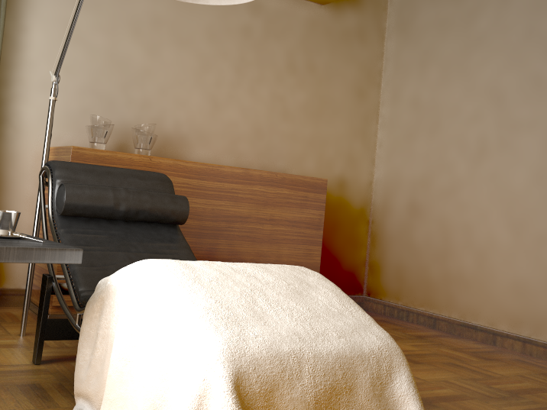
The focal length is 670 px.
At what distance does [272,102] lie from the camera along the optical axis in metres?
4.60

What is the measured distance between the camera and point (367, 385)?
175 cm

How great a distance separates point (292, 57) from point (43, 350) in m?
2.68

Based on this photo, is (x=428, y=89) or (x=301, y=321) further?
(x=428, y=89)

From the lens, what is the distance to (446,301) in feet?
14.8

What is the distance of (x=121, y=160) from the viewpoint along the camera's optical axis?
355 centimetres

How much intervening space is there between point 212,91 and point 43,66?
3.62ft

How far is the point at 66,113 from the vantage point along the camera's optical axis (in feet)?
12.5

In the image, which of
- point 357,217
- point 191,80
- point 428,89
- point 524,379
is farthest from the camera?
point 357,217

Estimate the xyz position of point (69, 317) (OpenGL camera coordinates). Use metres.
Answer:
(-0.72, -0.40, -2.40)

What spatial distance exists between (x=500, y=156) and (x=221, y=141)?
68.8 inches

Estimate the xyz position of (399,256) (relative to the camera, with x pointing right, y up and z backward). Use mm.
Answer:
(889, -355, -4876)

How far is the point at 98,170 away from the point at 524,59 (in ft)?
8.81

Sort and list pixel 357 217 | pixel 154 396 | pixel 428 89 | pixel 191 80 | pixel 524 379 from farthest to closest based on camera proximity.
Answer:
pixel 357 217, pixel 428 89, pixel 191 80, pixel 524 379, pixel 154 396

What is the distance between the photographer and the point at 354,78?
4.99 metres

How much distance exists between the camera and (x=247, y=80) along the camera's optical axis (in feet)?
14.7

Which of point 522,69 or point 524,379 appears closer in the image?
point 524,379

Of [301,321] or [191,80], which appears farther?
[191,80]

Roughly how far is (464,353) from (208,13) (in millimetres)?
2552

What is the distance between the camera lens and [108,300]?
80.5 inches

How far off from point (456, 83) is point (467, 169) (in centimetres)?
60

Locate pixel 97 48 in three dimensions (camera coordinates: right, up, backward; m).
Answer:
(-1.04, 0.92, -3.89)

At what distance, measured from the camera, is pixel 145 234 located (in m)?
2.85
